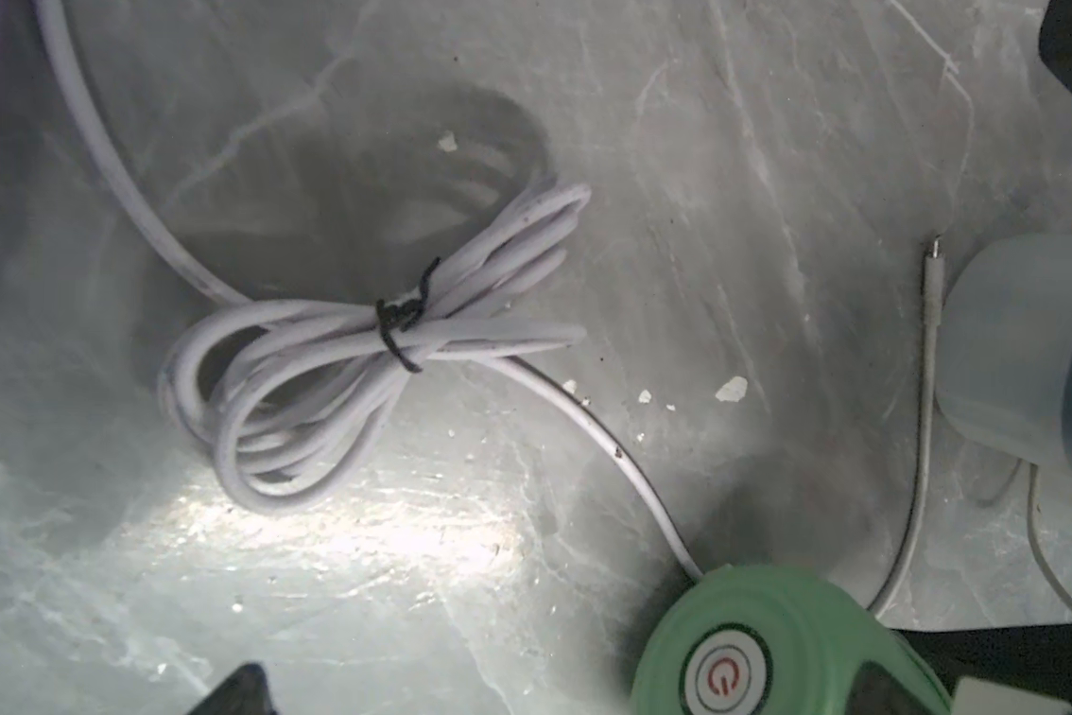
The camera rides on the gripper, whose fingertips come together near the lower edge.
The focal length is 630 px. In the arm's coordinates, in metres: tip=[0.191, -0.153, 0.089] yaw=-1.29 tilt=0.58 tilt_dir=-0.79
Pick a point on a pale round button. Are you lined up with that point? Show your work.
Pale round button: at (722, 680)
Where the gripper would land: (415, 489)
Offset right in the image ≈ 0.071 m
Offset up in the image ≈ -0.054 m
Image right, in the arm's axes = (cos(yaw), sin(yaw)) = (cos(-1.29), sin(-1.29)) = (0.277, -0.961)
Image up, in the arm's axes = (-sin(yaw), cos(yaw)) = (0.961, 0.277)
Move = offset right × image right + offset up × image up = 0.071 × (0.277, -0.961) + (-0.054) × (0.961, 0.277) = (-0.032, -0.083) m
Target = tip + move = (0.191, -0.153) + (-0.032, -0.083) = (0.159, -0.236) m
Distance to move = √((-0.032)² + (-0.083)²) = 0.089 m
Lined up (within 0.02 m)? 0.089 ≥ 0.02, so no
